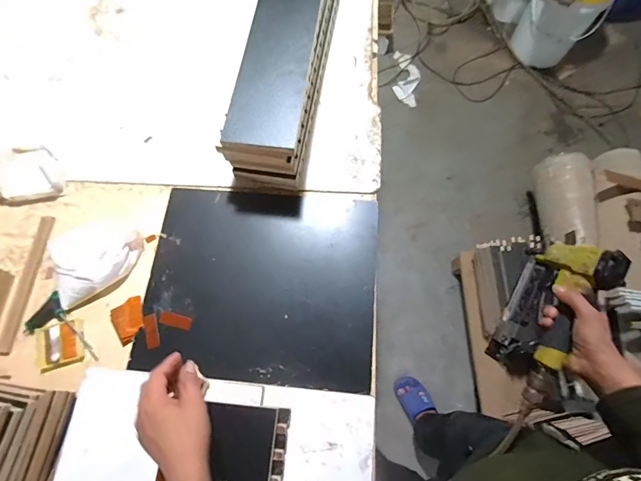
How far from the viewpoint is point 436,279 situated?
1356mm

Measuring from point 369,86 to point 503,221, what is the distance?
98.7 centimetres

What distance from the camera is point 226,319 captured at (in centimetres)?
56.8

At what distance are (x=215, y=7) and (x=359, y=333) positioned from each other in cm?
71.2

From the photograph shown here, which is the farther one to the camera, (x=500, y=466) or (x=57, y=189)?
(x=57, y=189)

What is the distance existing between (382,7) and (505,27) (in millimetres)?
666

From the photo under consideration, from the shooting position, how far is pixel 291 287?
582 mm

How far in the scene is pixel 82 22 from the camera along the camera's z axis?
2.526 feet

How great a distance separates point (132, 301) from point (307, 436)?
0.350m

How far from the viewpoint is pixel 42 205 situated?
0.640 meters

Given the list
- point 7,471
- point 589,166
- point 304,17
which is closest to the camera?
point 7,471

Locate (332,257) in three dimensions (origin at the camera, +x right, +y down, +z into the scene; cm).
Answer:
(2.0, 2.9, 59.0)

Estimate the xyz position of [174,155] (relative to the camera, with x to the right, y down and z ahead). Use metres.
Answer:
(-0.278, -0.162, 0.667)

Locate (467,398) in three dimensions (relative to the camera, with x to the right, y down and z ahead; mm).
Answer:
(519, 559, 1238)

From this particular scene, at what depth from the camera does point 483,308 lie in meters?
1.161

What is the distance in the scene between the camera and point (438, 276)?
135.4cm

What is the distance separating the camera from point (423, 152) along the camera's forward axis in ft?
5.115

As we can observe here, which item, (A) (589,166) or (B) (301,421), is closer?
(B) (301,421)

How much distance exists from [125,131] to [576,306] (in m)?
0.793

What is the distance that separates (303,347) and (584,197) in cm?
115.6

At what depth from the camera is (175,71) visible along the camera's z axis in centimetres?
70.4

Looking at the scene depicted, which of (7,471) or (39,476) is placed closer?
(7,471)

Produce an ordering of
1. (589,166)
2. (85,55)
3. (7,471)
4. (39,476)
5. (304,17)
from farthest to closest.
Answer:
(589,166) > (85,55) > (304,17) > (39,476) > (7,471)
